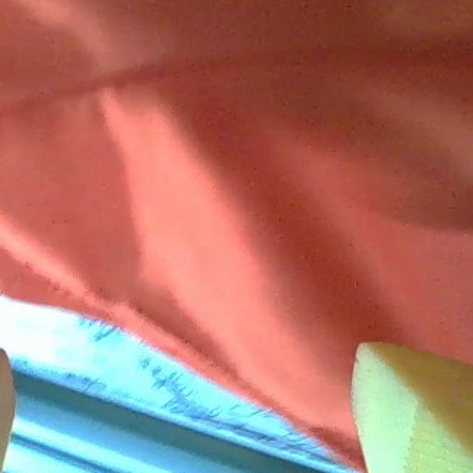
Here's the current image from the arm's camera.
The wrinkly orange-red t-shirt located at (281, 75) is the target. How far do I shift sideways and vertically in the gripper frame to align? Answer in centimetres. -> It's 2.0cm to the right and 3.8cm up in the gripper's frame.
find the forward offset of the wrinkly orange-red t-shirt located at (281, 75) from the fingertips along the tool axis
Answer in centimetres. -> About 4.2cm.
